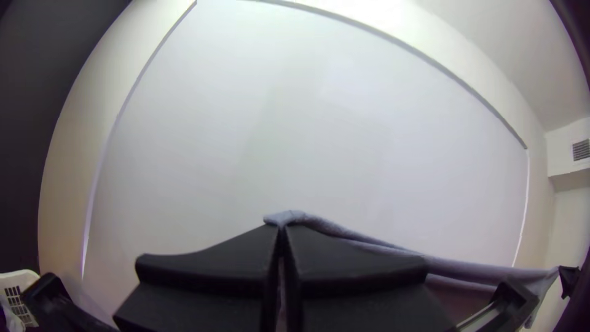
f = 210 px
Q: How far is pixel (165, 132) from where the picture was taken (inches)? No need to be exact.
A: around 23 inches
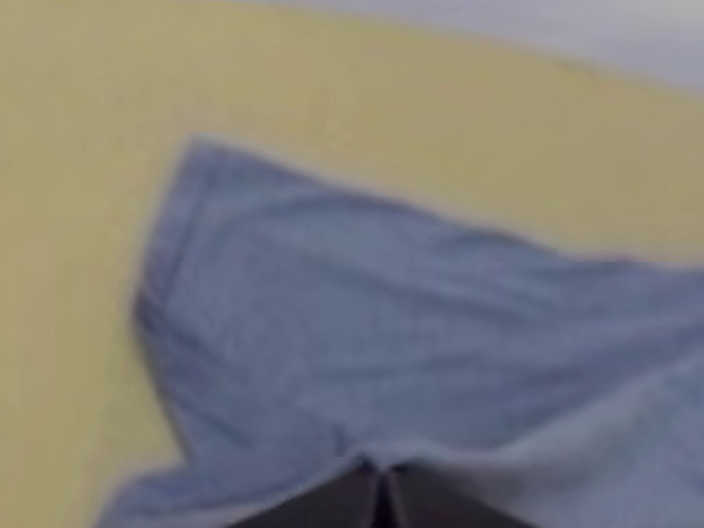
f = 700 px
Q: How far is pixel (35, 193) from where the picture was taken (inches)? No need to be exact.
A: around 15 inches
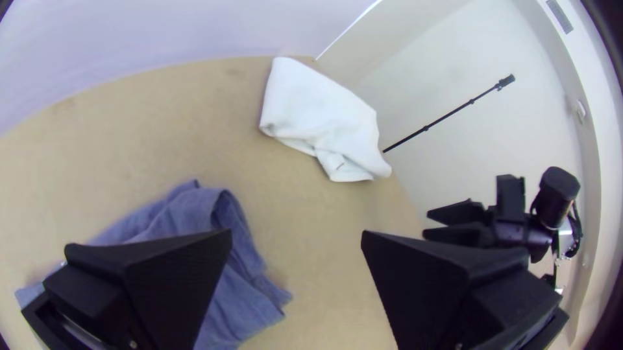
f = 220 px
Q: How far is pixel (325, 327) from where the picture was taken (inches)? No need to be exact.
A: around 11 inches
